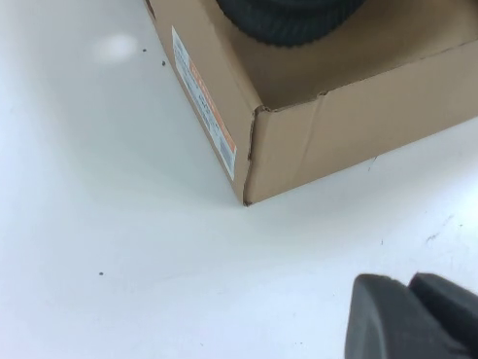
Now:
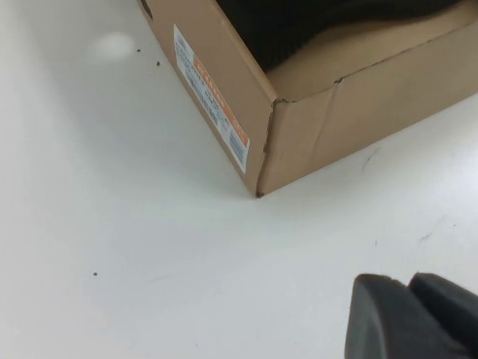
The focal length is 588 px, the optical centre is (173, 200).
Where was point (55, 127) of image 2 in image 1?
[60, 127]
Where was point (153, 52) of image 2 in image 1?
[158, 51]
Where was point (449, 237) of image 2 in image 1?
[454, 238]
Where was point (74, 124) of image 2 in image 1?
[78, 123]
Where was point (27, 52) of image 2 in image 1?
[32, 51]
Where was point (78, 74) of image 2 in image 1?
[82, 74]
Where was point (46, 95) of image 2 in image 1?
[50, 95]
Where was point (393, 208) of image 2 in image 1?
[398, 209]
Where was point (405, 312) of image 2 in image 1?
on the gripper
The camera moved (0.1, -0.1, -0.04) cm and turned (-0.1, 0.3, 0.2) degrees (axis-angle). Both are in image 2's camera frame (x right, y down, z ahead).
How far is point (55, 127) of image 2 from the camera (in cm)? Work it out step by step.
Match in image 1: (60, 127)
Lens distortion: small
Corrected for the turn = (60, 127) rotated by (0.1, -0.3, -0.2) degrees = (57, 126)
Disparity in x = 57 − 55 = 2 px, too small to triangulate
Estimated depth ≈ 46.0 cm
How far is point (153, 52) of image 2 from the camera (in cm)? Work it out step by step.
Match in image 1: (158, 51)
Lens distortion: small
Corrected for the turn = (158, 51) rotated by (0.1, -0.3, -0.2) degrees = (154, 50)
Disparity in y = 50 − 52 = -2 px, too small to triangulate
Estimated depth ≈ 48.3 cm
